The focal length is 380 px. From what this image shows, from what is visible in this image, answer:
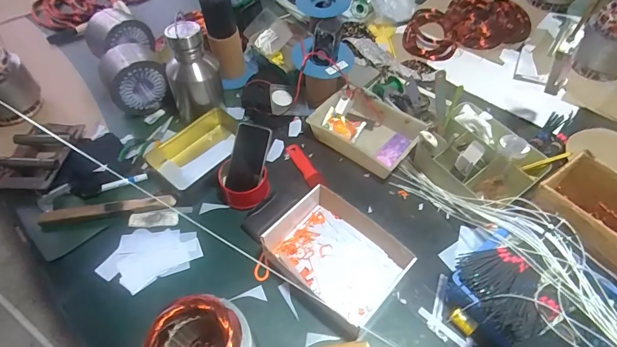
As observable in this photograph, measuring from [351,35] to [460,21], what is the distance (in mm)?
447

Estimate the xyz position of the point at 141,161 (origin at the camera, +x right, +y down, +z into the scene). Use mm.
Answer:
(-396, -29, 897)

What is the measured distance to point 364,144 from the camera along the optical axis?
948mm

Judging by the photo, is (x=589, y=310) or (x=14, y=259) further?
(x=14, y=259)

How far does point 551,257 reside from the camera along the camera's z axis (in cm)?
66.0

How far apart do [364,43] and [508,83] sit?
0.433 metres

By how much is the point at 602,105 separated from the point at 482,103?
344 mm

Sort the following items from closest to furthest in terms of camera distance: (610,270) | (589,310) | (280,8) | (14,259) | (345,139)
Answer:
(589,310) → (610,270) → (345,139) → (280,8) → (14,259)

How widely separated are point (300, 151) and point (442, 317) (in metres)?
0.486

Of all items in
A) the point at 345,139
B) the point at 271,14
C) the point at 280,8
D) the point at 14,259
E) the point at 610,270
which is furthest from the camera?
the point at 14,259

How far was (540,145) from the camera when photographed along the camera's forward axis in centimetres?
94.9

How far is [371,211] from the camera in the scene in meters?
0.850

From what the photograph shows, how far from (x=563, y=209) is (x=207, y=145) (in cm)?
78.2

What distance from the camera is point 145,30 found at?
108.1 centimetres

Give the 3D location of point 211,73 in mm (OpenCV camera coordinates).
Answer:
(-236, -243, 917)

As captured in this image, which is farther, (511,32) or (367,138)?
(511,32)

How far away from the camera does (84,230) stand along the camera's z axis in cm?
80.2

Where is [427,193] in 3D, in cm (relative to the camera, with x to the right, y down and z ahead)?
(27.3, 4.6, 86.7)

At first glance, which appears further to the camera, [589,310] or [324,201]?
[324,201]

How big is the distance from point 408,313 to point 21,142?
37.33 inches

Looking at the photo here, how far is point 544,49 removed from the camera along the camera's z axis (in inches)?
46.39

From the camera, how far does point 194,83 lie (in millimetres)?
871

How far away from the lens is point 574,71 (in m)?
1.118
